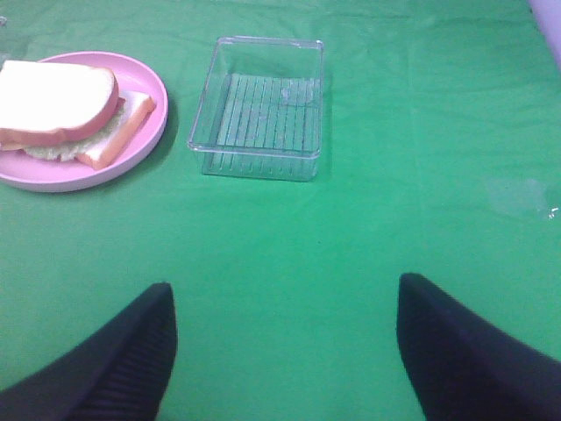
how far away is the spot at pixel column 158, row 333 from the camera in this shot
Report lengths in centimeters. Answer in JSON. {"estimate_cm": 10.2}
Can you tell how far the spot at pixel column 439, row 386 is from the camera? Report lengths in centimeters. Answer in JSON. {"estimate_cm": 9.6}
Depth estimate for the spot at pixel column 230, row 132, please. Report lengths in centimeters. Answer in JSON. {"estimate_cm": 50.1}
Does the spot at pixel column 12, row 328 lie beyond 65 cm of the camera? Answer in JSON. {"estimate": false}
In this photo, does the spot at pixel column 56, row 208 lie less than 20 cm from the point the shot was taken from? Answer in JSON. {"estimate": false}
